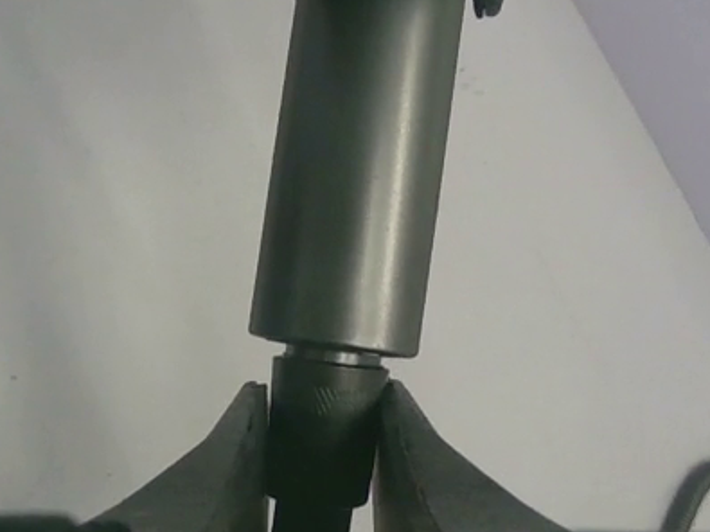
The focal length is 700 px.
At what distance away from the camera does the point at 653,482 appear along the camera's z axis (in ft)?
1.552

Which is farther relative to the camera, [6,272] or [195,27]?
[195,27]

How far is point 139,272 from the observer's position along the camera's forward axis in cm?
29.4

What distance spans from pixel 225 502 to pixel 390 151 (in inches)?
2.71

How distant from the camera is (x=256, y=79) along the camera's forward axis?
37.8 cm

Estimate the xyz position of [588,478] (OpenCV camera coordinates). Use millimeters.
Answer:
(145, 132, 433)

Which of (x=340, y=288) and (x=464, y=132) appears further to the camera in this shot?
(x=464, y=132)

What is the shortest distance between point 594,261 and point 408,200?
429mm

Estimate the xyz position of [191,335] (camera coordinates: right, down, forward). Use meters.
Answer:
(-0.071, 0.029, 0.298)

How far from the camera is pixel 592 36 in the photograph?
66.8cm

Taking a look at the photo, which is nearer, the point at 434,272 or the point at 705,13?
the point at 434,272

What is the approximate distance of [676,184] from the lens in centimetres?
65.6

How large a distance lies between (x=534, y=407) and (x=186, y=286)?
0.756 ft

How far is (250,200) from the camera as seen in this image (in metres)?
0.346

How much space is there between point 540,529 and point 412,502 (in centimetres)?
1.6

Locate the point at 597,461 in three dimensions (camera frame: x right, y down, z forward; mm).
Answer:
(154, 124, 445)

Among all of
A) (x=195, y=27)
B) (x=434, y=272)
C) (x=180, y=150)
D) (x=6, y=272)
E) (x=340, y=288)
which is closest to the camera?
(x=340, y=288)

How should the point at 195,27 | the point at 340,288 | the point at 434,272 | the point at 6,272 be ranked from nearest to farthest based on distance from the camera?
the point at 340,288 < the point at 6,272 < the point at 195,27 < the point at 434,272

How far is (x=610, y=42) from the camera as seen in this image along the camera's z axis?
0.661 m

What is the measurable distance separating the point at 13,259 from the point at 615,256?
1.428 ft

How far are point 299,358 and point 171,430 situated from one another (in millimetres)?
172

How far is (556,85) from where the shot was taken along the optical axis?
0.588m

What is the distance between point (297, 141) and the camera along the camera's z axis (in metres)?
0.128
